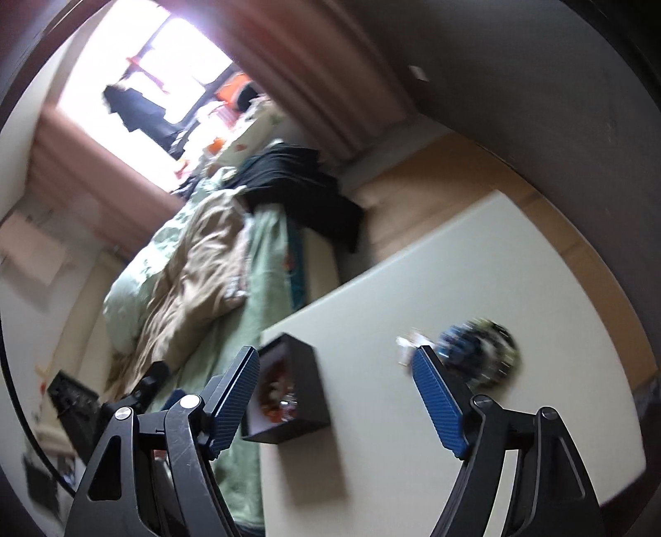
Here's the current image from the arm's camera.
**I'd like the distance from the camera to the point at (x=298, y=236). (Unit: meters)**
0.870

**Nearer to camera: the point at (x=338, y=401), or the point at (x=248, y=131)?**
point at (x=338, y=401)

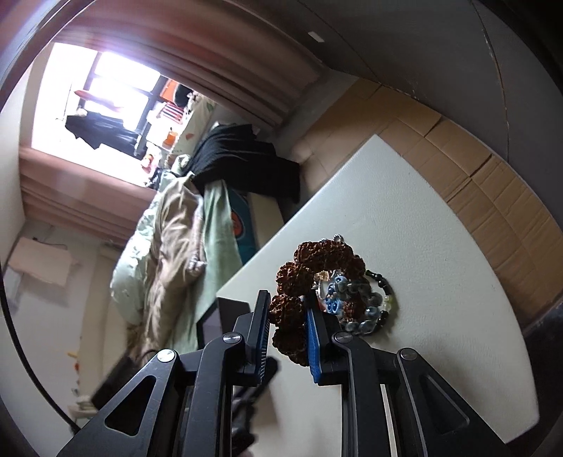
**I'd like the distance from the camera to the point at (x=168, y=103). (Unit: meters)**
1.739

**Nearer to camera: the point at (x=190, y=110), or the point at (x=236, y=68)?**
point at (x=236, y=68)

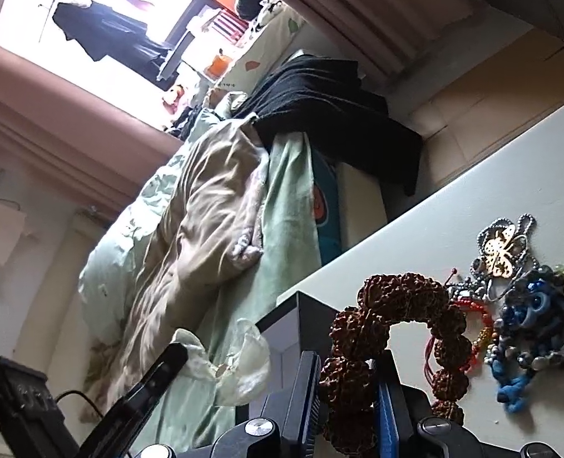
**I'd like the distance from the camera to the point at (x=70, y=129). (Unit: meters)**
1.794

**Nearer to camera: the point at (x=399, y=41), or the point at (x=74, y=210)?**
point at (x=399, y=41)

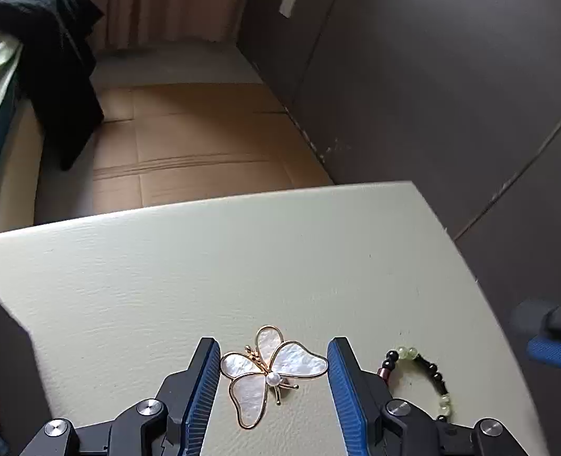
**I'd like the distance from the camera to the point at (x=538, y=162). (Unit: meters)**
0.423

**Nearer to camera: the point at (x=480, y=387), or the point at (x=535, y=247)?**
point at (x=480, y=387)

